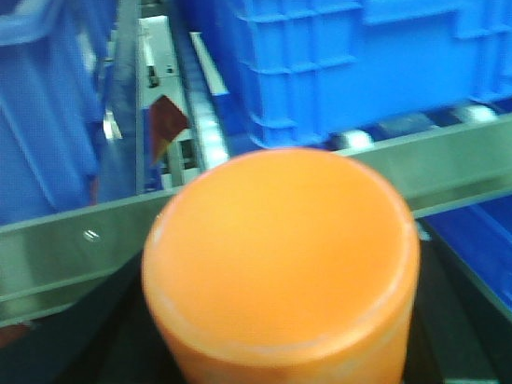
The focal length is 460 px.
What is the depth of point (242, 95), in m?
0.47
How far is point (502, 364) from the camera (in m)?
0.07
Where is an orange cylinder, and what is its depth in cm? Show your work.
Position in the image: (281, 263)
Edge pixels: (142, 266), (419, 266)
Size in pixels = 419 - 142 = 277 px
Actual size: about 4.7 cm
Depth = focal length * actual size / size in pixels = 460 * 4.7 / 277 = 7.8 cm
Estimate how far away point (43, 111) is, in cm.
33.5
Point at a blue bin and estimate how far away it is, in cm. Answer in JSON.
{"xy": [373, 30], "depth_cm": 42.8}
